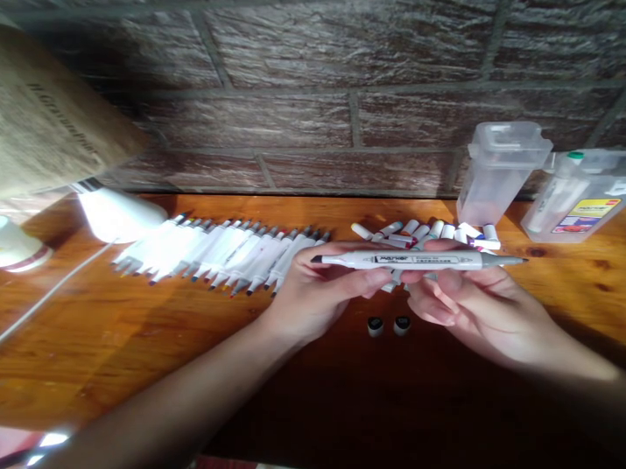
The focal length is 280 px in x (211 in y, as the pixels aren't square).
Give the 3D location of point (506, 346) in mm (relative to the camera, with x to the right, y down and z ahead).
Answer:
(122, 94, 174)

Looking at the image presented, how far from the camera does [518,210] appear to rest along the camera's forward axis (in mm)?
404

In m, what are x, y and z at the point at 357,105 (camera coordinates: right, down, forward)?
(0.055, -0.218, 0.327)

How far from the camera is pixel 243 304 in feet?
1.140

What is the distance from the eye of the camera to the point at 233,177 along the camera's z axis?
1.643ft

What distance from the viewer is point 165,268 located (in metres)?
0.398

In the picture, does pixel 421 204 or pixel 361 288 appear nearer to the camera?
pixel 361 288

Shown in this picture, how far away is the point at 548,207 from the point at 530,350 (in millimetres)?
247

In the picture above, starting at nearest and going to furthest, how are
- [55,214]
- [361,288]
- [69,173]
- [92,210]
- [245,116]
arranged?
1. [361,288]
2. [69,173]
3. [245,116]
4. [92,210]
5. [55,214]

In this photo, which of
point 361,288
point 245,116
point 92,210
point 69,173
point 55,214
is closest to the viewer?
point 361,288

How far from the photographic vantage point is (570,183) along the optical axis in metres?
0.268

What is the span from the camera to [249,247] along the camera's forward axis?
0.400m

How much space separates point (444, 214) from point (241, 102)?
1.168 feet

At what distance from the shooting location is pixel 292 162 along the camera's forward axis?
0.443 meters

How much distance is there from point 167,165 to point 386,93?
0.394 m

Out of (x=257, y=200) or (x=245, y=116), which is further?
(x=257, y=200)

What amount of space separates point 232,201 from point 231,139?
0.142 m

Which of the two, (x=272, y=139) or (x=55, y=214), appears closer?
(x=272, y=139)

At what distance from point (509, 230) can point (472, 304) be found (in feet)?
0.862

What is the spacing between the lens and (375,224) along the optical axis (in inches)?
16.03

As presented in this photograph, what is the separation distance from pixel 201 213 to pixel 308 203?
0.571 ft

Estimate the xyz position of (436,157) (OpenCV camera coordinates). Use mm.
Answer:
(180, -149, 374)

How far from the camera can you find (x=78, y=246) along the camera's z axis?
47.2 centimetres
